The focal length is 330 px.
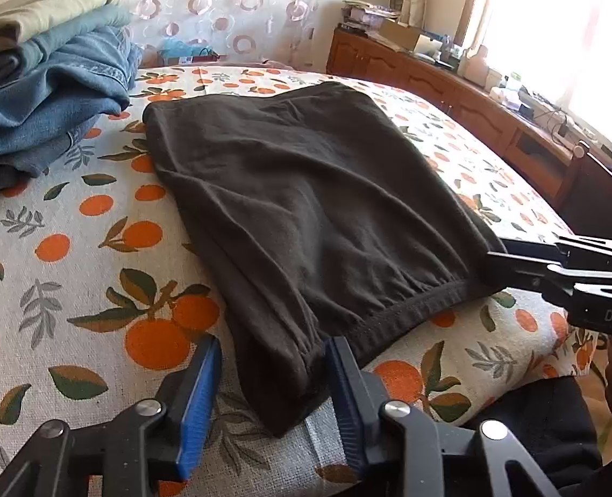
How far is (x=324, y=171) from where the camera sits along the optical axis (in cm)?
20.4

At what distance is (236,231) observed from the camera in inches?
5.75

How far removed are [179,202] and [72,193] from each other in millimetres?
75

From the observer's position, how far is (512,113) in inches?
46.59

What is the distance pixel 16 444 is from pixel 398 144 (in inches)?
11.54

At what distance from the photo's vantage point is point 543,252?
0.605 ft

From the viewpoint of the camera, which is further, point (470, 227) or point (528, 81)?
point (528, 81)

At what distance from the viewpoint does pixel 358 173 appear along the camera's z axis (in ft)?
0.736

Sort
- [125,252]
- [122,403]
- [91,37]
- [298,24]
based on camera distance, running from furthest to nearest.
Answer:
[298,24]
[91,37]
[125,252]
[122,403]

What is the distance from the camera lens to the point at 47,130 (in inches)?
5.45

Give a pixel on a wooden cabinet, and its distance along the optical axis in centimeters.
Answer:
(442, 88), 144.7 centimeters

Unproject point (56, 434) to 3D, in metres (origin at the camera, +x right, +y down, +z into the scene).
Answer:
(-0.060, 0.045, 0.054)

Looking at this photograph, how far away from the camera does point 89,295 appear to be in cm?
12.6

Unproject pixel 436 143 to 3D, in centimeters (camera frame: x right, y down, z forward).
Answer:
(16.4, -13.1, 37.7)

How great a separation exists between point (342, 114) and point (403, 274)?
0.575 ft

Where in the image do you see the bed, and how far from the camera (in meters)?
(12,336), 0.099 meters

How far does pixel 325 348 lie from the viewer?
0.363ft

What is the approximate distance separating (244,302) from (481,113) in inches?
62.30

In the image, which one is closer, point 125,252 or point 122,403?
point 122,403

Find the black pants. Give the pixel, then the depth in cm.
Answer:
(297, 207), 17.3 cm
